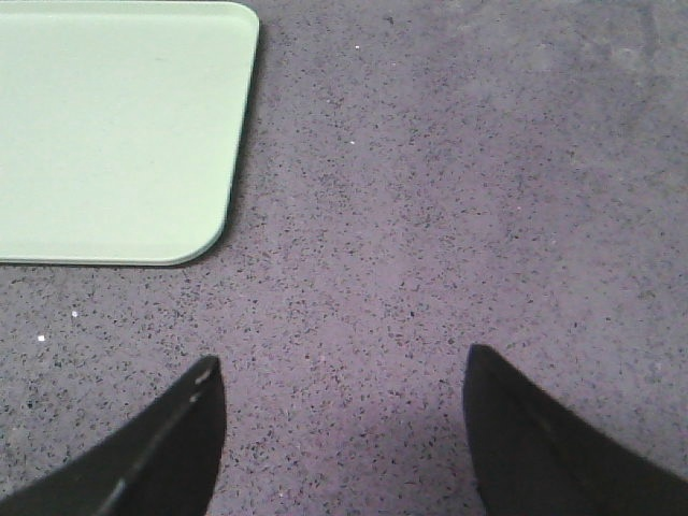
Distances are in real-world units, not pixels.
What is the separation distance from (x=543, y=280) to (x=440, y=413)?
0.107 m

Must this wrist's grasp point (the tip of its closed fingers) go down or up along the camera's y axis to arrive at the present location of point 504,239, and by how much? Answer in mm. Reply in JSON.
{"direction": "up", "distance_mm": 36}

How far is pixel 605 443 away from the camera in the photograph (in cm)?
7.6

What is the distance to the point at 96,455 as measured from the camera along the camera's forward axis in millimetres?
76

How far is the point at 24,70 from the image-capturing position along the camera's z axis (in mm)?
430

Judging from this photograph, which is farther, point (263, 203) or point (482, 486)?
point (263, 203)

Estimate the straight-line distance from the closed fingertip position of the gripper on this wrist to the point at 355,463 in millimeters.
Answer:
172

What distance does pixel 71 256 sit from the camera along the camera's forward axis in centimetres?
32.9

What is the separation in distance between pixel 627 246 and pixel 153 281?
0.977ft

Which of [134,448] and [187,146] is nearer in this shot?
[134,448]

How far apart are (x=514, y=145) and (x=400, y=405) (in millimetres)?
210

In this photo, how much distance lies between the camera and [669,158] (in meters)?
0.376

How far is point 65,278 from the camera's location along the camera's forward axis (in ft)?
1.087

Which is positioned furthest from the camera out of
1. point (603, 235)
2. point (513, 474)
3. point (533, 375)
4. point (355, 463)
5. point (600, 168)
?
point (600, 168)

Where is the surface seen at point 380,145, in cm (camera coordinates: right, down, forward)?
(2.9, -7.3, 38.8)

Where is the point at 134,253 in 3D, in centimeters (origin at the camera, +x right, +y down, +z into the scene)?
(-12.8, 0.5, 33.2)

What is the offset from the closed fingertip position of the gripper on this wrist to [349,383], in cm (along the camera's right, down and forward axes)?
(0.2, 4.4, 17.5)

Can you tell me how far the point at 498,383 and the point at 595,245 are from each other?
10.94 inches

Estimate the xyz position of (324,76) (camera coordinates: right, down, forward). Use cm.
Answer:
(-1.3, -13.7, 43.1)

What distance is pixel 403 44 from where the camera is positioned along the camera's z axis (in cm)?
45.1

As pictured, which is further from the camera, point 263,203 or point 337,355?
point 263,203

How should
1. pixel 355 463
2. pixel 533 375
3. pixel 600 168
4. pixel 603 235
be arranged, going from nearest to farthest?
pixel 355 463 → pixel 533 375 → pixel 603 235 → pixel 600 168

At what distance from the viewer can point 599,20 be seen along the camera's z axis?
46.4 centimetres

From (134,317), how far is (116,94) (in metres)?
0.197

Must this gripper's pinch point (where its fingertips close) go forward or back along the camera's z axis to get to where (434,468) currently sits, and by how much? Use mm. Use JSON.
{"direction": "forward", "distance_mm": 151}

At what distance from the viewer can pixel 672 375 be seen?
0.955 feet
